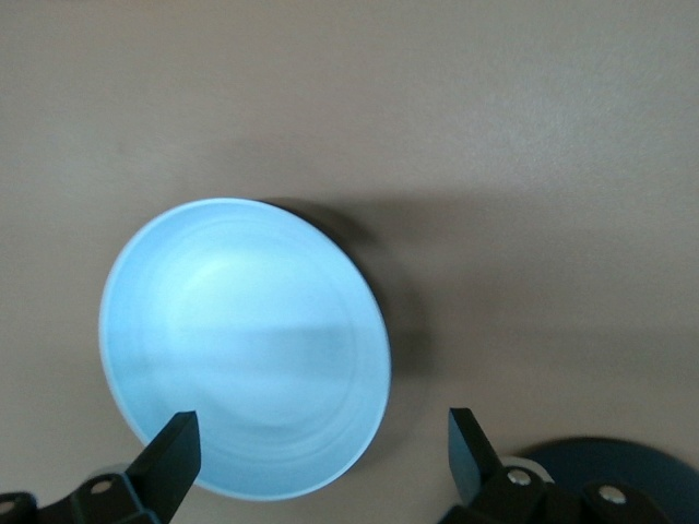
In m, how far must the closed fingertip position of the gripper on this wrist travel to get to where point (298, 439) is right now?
0.145

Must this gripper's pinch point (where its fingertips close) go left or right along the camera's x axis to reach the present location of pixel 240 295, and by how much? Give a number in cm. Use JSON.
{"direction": "left", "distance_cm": 6.5}

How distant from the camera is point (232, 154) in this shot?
0.897 ft

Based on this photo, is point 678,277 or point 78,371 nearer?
point 678,277

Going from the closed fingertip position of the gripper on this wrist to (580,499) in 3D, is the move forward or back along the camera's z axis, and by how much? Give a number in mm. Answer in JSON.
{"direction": "back", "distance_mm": 63}

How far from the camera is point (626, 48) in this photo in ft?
0.687

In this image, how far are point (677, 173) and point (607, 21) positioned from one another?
8.4 centimetres

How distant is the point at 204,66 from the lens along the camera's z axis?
26.6 cm

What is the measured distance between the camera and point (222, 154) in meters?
0.275

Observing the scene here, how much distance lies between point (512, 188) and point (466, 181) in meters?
0.025

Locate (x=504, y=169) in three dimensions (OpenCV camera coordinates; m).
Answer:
(0.085, -0.052, 0.235)

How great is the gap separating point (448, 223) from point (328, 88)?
0.107m

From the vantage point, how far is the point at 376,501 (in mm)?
300

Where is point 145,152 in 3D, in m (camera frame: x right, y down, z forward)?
(-0.142, -0.077, 0.289)

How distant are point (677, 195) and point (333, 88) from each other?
195 mm

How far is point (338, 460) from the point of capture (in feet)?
0.881

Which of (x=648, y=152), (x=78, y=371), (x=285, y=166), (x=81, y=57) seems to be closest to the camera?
(x=648, y=152)

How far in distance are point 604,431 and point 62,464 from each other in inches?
16.76

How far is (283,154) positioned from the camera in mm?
265

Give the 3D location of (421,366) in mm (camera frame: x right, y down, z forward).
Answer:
(44, 66, 271)

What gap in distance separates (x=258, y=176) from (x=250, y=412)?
0.547 feet

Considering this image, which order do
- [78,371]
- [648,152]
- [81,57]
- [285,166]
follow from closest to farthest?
[648,152]
[285,166]
[81,57]
[78,371]

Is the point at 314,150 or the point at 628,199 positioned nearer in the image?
the point at 628,199

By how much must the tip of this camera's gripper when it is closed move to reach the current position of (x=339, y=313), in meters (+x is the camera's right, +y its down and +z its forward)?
(0.002, -0.028, 0.107)

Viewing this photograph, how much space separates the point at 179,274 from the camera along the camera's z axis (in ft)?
0.961

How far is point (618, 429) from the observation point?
0.247m

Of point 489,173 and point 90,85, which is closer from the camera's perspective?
point 489,173
